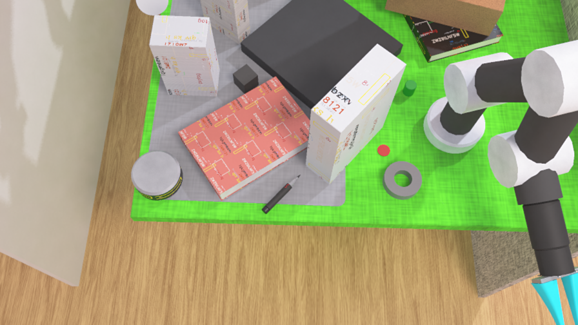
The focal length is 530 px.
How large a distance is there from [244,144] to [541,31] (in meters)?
0.659

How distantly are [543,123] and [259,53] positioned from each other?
53.9cm

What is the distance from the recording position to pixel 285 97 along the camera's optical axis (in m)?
0.977

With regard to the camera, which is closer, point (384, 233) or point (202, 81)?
point (202, 81)

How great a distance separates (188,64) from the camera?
2.999ft

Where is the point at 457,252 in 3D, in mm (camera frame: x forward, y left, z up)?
(1596, -508, -272)

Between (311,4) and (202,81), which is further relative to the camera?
(311,4)

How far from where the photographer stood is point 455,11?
1.018 meters

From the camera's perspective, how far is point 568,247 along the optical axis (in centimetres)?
75.6

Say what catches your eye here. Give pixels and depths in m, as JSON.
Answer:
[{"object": "block", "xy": [246, 78], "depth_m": 0.990}, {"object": "box", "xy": [315, 46], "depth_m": 1.026}]

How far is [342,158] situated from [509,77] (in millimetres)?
292

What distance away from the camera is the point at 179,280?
61.24 inches

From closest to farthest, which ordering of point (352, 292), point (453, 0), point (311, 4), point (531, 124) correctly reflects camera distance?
point (531, 124)
point (453, 0)
point (311, 4)
point (352, 292)

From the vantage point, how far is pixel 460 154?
0.973 m

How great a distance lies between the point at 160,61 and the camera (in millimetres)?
910

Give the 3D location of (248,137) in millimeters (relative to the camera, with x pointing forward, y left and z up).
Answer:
(944, 73, 44)

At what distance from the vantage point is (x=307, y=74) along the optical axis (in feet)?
3.281

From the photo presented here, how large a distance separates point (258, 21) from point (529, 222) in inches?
25.29
